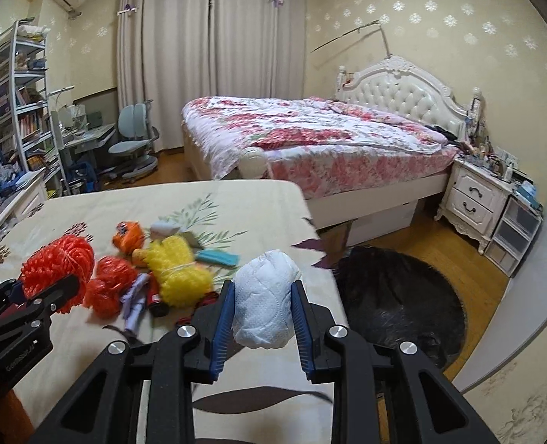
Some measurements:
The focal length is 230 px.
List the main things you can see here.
In view are a bed, a bedside cabinet, an office chair, a shelf, a round black bin, a table with colourful crumpled items, and a white crumpled wad between black gripper fingers.
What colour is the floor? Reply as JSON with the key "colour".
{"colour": "brown"}
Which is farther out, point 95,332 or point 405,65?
point 405,65
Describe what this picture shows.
A black gripper holds a crumpled white wad near a table scattered with small colourful items, in a bedroom with a large bed, a desk area and a round black bin.
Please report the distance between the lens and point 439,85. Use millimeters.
1482
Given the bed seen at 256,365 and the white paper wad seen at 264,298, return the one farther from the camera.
bed
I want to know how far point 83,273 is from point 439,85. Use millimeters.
2533
